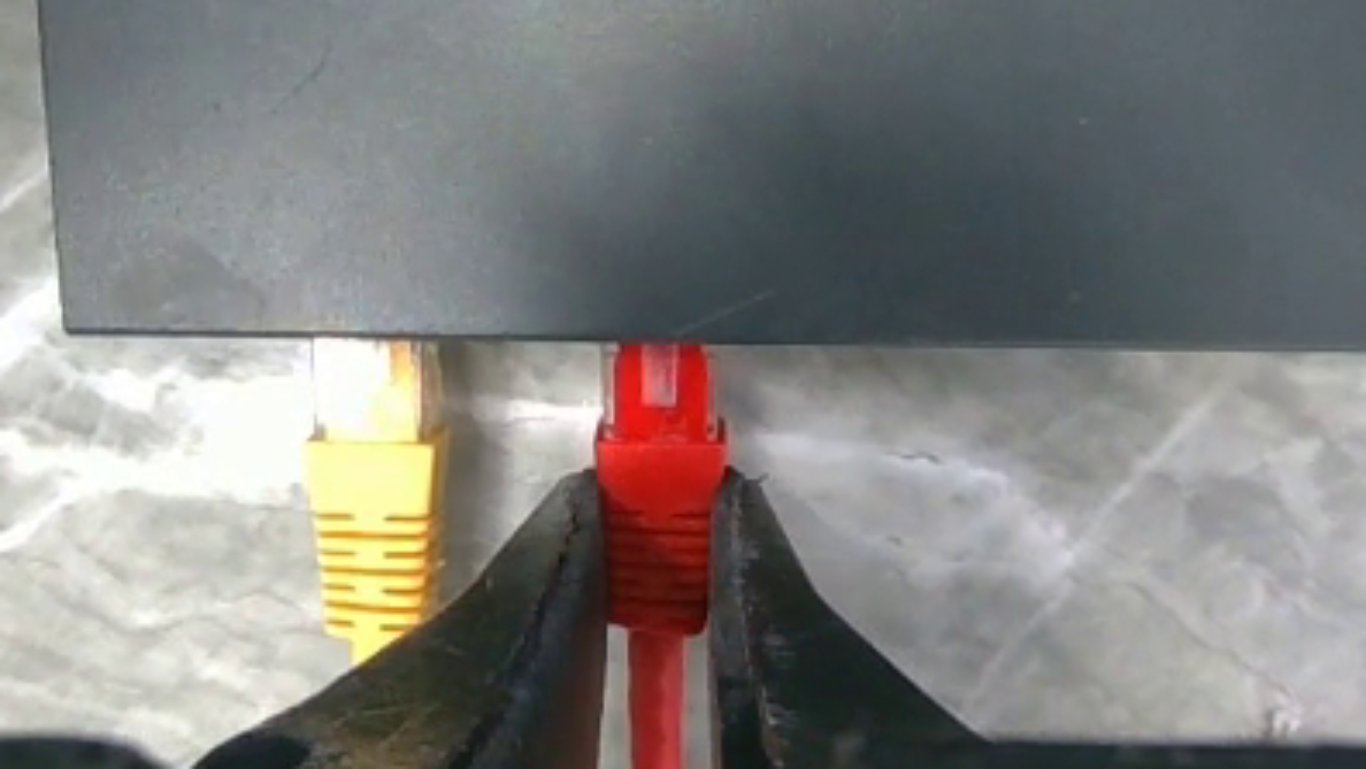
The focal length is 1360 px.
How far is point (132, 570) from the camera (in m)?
0.160
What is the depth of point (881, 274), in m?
0.125
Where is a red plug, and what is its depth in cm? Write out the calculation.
Location: (660, 446)
Opposite edges: (601, 491), (715, 491)
Apparent size = 715 − 601 = 114 px
True size ≈ 1.2 cm
Depth = focal length × true size / apparent size = 1360 × 1.2 / 114 = 14.3 cm
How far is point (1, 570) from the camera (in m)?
0.160
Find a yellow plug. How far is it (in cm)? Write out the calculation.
Location: (377, 446)
Opposite edges: (312, 501), (439, 501)
Apparent size = 439 − 312 = 127 px
True size ≈ 1.3 cm
Depth = focal length × true size / apparent size = 1360 × 1.3 / 127 = 13.9 cm
